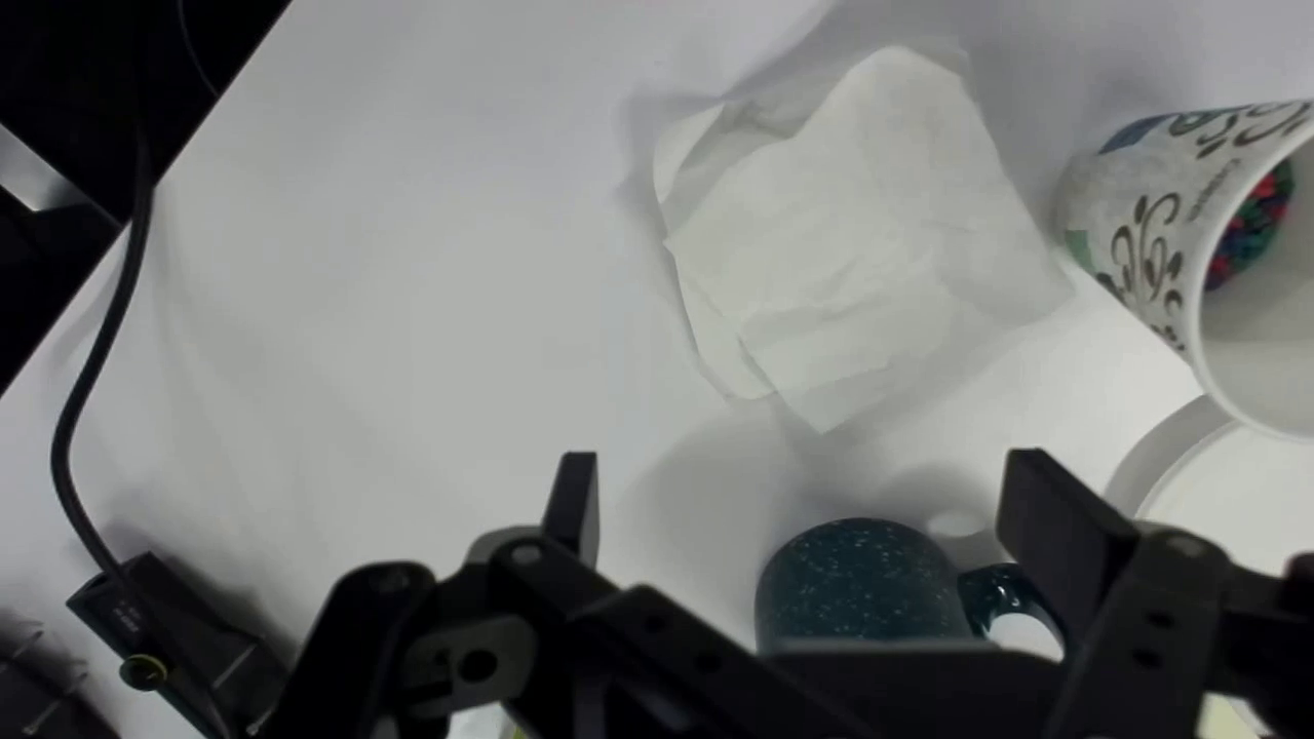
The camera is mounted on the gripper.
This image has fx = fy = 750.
the white napkin @ column 855, row 242 width estimate: 0.129 meters
depth at the dark mug @ column 859, row 581: 0.287 meters
depth of the white napkin @ column 855, row 242: 0.293 meters
